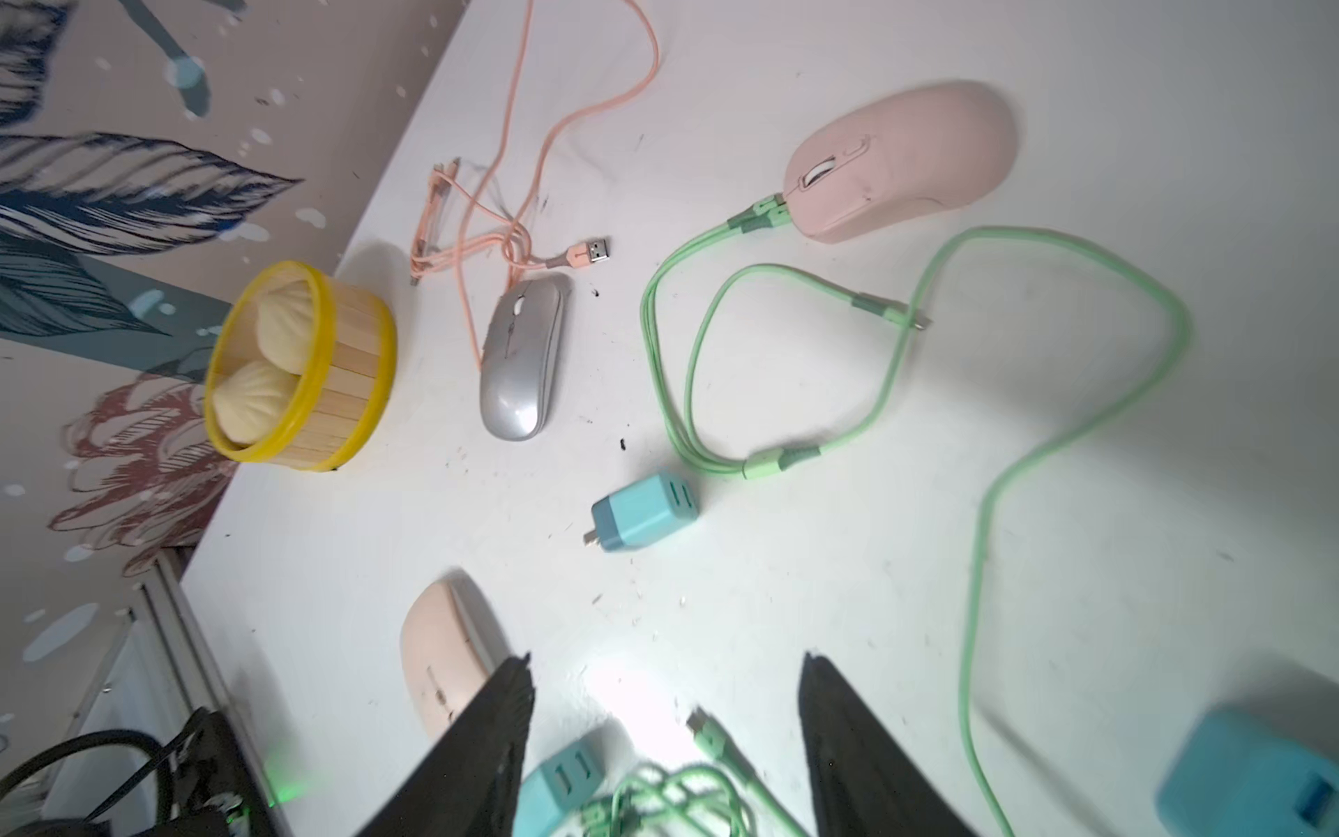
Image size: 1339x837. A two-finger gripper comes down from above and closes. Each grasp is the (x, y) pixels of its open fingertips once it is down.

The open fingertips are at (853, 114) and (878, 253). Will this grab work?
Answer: Yes

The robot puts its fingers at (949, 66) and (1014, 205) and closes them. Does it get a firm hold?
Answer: No

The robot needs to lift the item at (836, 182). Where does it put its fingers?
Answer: [[786, 149], [880, 255]]

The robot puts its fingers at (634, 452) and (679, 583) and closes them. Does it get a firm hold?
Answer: Yes

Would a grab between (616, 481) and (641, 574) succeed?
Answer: Yes

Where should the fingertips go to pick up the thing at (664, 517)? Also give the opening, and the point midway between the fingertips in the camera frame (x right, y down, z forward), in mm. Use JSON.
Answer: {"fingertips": [[643, 472], [669, 559]], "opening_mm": 49, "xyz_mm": [-6, 54, 270]}

